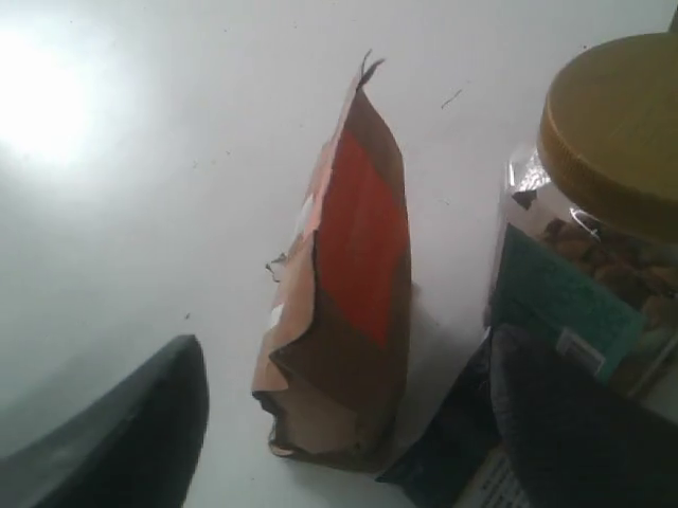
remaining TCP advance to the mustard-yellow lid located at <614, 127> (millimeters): 76
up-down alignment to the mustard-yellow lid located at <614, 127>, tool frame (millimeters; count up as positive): +44
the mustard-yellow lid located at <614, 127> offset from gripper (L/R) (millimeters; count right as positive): +93
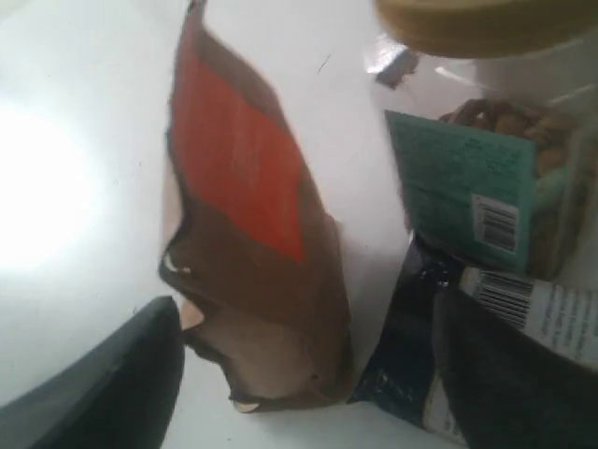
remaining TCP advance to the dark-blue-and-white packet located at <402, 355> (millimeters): 77
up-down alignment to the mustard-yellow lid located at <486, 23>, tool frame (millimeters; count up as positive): +76
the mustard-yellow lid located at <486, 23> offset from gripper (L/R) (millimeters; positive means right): +57
